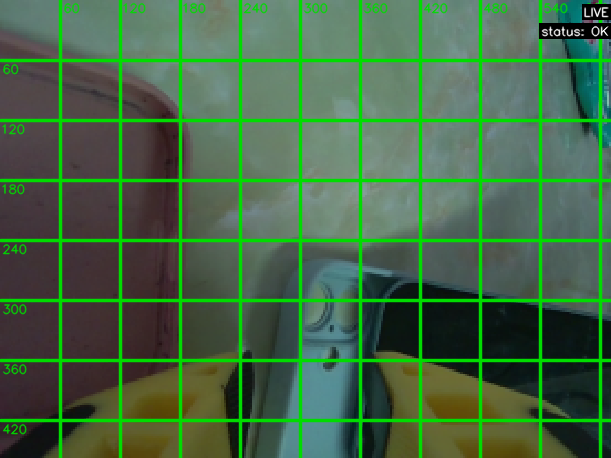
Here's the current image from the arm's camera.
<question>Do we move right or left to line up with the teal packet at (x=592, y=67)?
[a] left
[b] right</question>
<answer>b</answer>
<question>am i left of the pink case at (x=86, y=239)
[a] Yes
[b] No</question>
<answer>b</answer>
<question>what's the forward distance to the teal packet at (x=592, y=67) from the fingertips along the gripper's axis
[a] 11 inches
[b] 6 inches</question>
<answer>a</answer>
